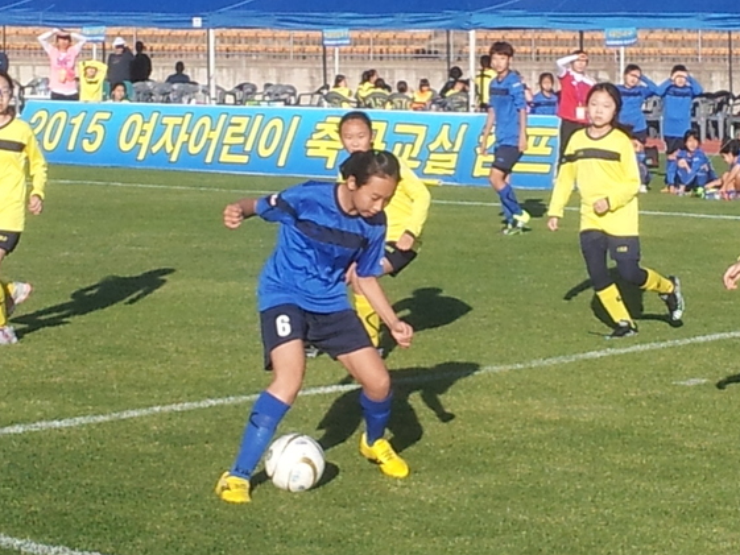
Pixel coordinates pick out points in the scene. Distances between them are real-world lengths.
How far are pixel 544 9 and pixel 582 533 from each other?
2044cm

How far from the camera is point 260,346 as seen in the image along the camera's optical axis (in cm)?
1171

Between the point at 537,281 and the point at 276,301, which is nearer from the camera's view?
the point at 276,301

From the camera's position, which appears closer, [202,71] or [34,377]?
[34,377]

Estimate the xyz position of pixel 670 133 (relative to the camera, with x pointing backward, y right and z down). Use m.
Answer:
(-25.92, 4.49, -2.15)

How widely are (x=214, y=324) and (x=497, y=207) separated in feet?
28.8

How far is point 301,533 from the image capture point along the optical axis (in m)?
7.25

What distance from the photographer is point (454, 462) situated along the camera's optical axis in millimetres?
8519

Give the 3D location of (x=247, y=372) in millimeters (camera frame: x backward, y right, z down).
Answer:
(-10727, -755, 584)

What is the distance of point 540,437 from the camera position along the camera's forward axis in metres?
9.05

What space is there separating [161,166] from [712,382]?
17.2 m

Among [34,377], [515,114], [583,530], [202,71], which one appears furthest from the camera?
[202,71]

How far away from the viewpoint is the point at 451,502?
7768mm

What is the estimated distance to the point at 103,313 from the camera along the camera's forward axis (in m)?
13.0

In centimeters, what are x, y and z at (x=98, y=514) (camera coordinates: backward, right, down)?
(-753, -117, 102)

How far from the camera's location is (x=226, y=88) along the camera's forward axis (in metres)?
40.0

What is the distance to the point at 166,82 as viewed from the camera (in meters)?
33.4

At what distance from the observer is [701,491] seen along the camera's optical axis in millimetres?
7986

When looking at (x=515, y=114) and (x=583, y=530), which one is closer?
(x=583, y=530)

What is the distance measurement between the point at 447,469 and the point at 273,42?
34442 mm

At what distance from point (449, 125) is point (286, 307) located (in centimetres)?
1637

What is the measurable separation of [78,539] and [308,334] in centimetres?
143

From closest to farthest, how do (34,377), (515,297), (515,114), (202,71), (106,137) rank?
(34,377)
(515,297)
(515,114)
(106,137)
(202,71)
